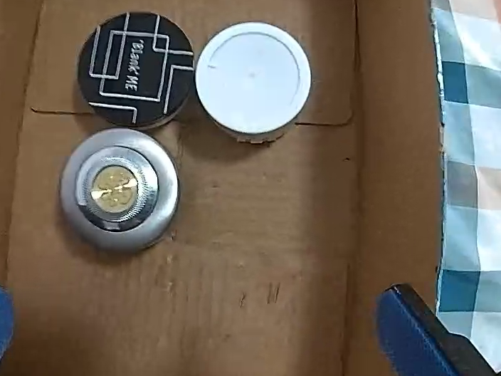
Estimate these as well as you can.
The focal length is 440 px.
In the image, to move the silver tin near x=120, y=192 to the white jar, is the direction down or up?
A: down
B: up
Answer: B: up
In terms of the image's left and right, which way does the white jar go to reach the black-lidded tin near x=136, y=71?
A: left
B: right
Answer: A: left
Which way does the black-lidded tin near x=136, y=71 have to go in the picture to reach the silver tin near x=120, y=192? Up or down?
A: down
B: up
Answer: A: down
Quick check: is the white jar less than 10 centimetres wide?
A: Yes
B: No
Answer: A: Yes
In the frame, is the white jar to the right or to the left of the silver tin near x=120, y=192?
A: left
B: right
Answer: B: right
